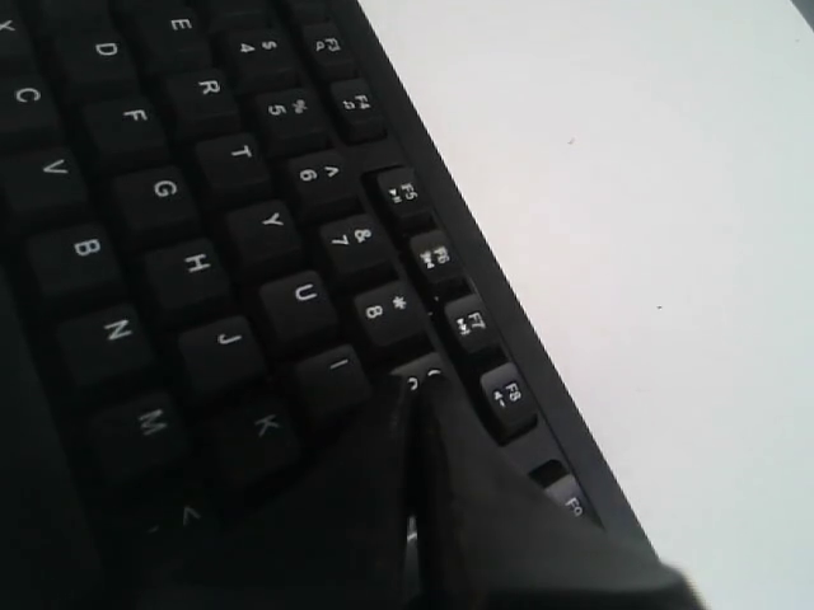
the keyboard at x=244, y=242 left-right relation to gripper: left
the keyboard forward separation from the fingertips along the tool axis: 3.3 centimetres
